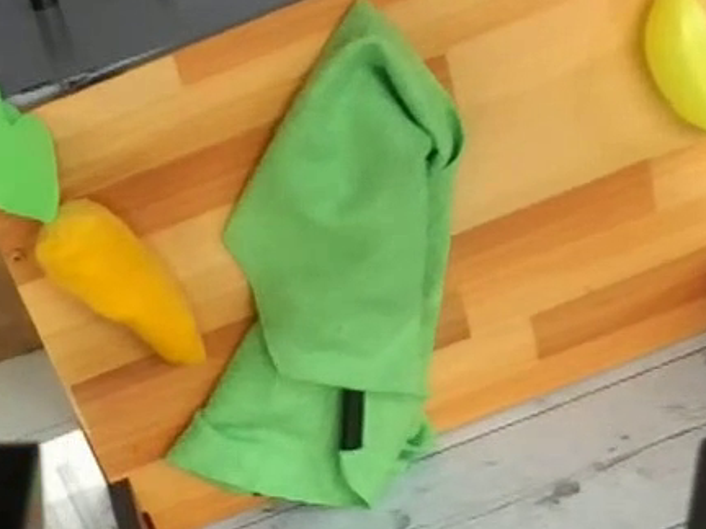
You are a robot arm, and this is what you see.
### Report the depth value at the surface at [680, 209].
24.3 in.

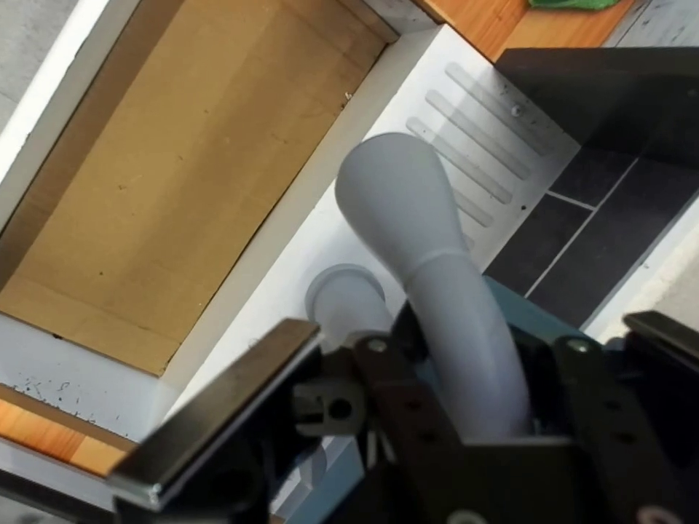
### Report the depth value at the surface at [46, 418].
12.8 in.

